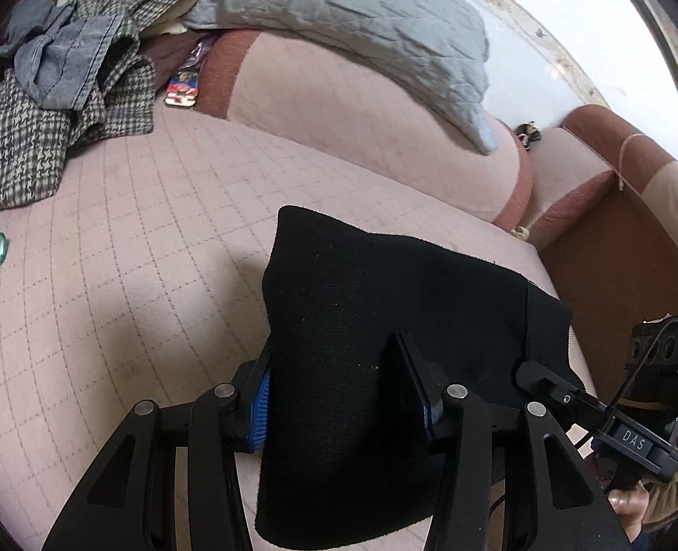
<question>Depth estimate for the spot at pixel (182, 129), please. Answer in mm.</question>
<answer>336 millimetres.</answer>
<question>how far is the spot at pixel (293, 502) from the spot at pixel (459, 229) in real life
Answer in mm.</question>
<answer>488 millimetres.</answer>
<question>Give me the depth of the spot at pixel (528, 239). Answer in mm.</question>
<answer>633 millimetres.</answer>
